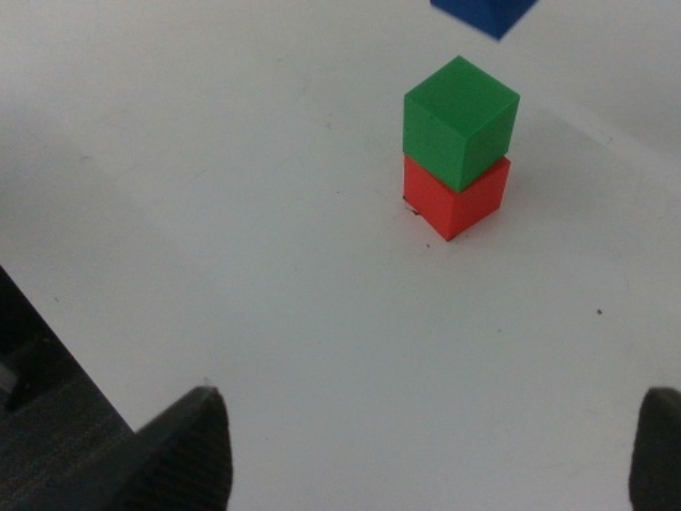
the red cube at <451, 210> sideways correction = 2.9cm to the right
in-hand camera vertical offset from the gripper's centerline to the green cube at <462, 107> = 2.2cm up
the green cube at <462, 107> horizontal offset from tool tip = 3.0cm to the right
